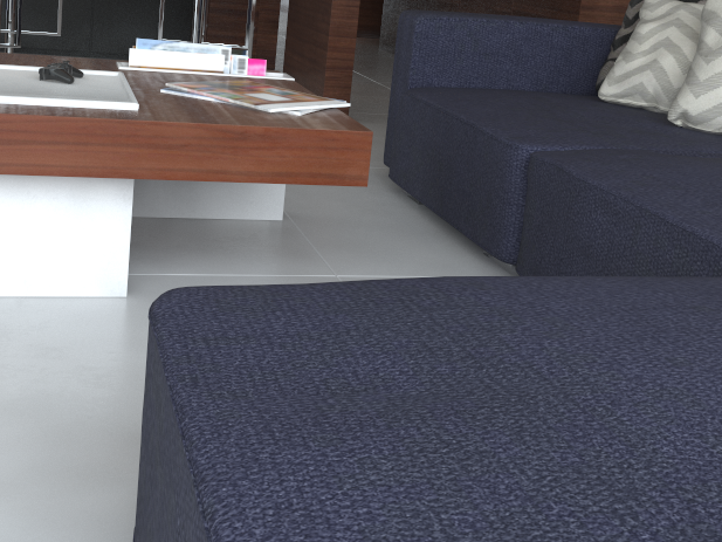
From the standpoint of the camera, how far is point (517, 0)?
5.09 meters

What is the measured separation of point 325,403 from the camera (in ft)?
2.73

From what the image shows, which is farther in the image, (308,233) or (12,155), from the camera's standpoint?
(308,233)

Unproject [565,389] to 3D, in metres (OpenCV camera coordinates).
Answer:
(0.17, 0.09, 0.86)

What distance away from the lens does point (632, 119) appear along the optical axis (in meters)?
2.46

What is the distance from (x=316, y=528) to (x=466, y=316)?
0.41 metres

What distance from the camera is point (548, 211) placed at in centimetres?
201

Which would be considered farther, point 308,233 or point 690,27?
point 690,27

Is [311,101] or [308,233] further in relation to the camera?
[308,233]

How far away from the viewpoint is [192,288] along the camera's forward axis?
3.54ft

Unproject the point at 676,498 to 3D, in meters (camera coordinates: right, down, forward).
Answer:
(0.21, 0.15, 0.70)

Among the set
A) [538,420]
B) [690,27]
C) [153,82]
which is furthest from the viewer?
[690,27]

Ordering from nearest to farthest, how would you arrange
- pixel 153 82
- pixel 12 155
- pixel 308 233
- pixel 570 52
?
pixel 12 155
pixel 153 82
pixel 308 233
pixel 570 52

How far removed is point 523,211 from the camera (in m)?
2.16

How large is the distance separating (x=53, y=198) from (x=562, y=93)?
1.73 m

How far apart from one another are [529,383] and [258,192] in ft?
5.38

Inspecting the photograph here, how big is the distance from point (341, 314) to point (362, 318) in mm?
24

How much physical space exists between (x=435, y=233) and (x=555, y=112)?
1.34 feet

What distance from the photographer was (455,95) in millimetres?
2643

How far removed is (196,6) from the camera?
3.71 metres

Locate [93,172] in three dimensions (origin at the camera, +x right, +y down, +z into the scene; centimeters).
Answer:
(-44, -16, 169)

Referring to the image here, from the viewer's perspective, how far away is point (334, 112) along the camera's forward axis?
196 cm

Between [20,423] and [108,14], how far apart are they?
13.1ft
